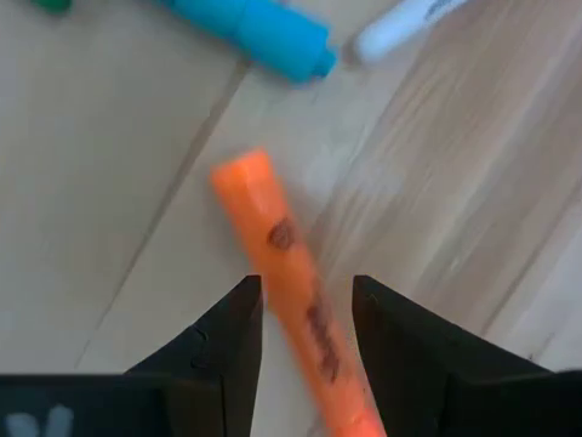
Check: point [374, 247] nearer than 5.9 cm to camera?
no
i need the depth for point [29, 162]
Give it in centimeters.
11.3 cm
What's the spatial distance between point [204, 38] and point [29, 162] in centimeters?
6.4 cm
How far is point [490, 98] to point [374, 247] in centimeters?
6.4 cm
How far away does point [528, 84] sit from the point where this was shot in centimeters?
13.8 cm
Give the 3D distance separating point [199, 125] and point [452, 72]. Give it in centimeters.
8.5 cm
How far off is point [204, 38] from whoever took this picture in centimeters?
11.7 cm
